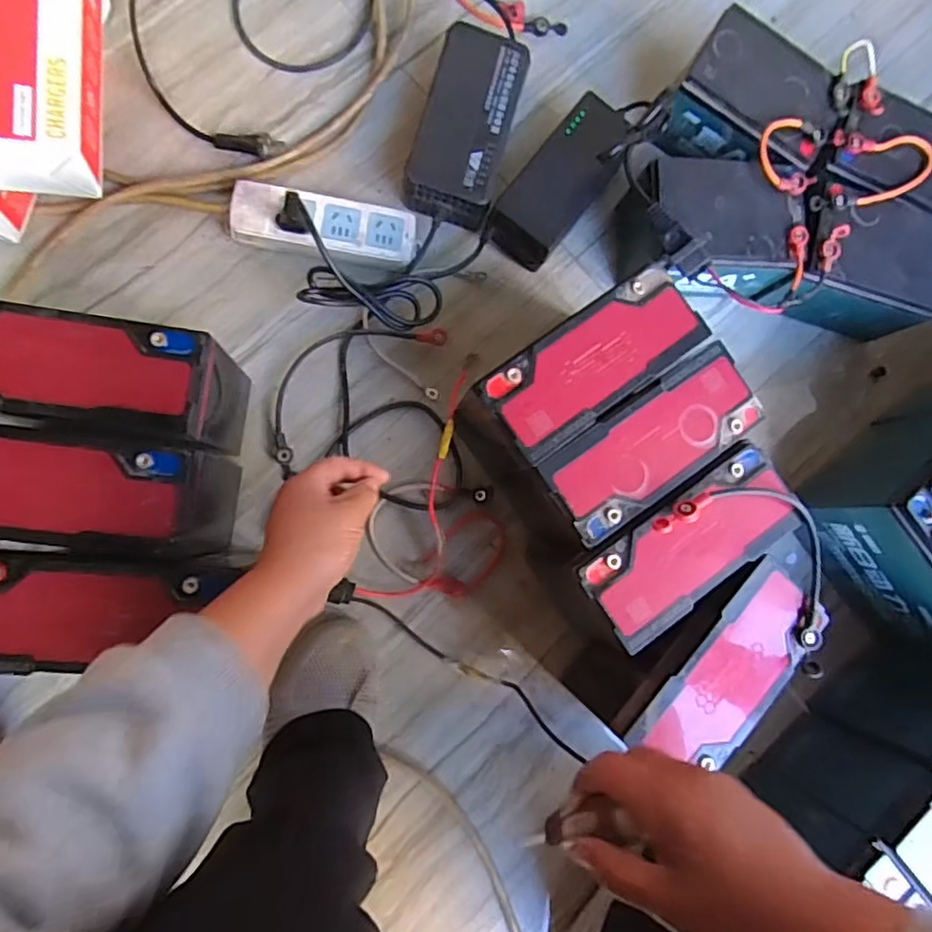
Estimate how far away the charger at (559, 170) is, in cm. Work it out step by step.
Edge pixels: (618, 110), (501, 252)
True size ~ 18.4 cm
Size in pixels = sqrt((618 - 501)**2 + (252 - 110)**2) = 184 px
Focal length ~ 610 px
Depth = focal length * true size / size in pixels = 610 * 18.4 / 184 = 61.0 cm
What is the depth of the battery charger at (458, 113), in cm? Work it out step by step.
Edge pixels: (494, 33), (437, 217)
True size ~ 18.9 cm
Size in pixels = sqrt((494 - 437)**2 + (217 - 33)**2) = 193 px
Depth = focal length * true size / size in pixels = 610 * 18.9 / 193 = 59.7 cm
